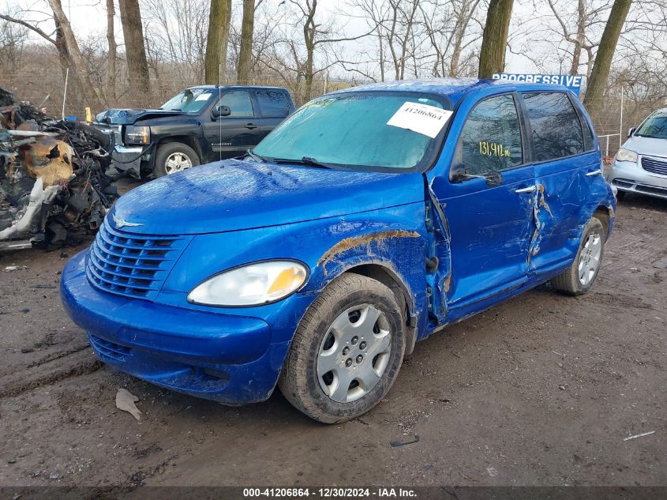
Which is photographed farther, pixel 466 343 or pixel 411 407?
pixel 466 343

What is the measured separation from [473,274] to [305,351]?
1486mm

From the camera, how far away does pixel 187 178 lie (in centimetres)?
357

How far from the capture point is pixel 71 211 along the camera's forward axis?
6.15 m

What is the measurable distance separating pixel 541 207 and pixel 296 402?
248 centimetres

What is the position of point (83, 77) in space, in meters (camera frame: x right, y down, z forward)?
(-7.36, -5.09, 16.14)

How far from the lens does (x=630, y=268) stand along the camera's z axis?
6352mm

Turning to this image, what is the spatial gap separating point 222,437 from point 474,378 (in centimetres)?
170

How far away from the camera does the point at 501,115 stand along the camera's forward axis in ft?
13.1

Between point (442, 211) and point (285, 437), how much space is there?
1.59 m

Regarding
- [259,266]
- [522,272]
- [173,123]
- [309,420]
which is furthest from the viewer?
[173,123]

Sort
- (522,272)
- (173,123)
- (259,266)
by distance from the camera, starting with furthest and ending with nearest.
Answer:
1. (173,123)
2. (522,272)
3. (259,266)

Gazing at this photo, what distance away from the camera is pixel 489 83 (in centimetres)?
409

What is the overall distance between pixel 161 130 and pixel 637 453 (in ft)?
29.2

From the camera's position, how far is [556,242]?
4.51m

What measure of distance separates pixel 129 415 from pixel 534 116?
3552 millimetres

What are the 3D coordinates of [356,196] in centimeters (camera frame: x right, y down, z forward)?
(13, -29, 300)

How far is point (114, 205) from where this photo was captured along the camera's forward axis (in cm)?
337

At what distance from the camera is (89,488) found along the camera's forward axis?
8.09 feet

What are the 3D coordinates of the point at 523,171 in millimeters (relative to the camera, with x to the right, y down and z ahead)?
(1383, -574, 3986)

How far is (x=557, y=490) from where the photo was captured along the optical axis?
2.57 meters

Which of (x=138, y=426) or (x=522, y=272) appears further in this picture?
(x=522, y=272)
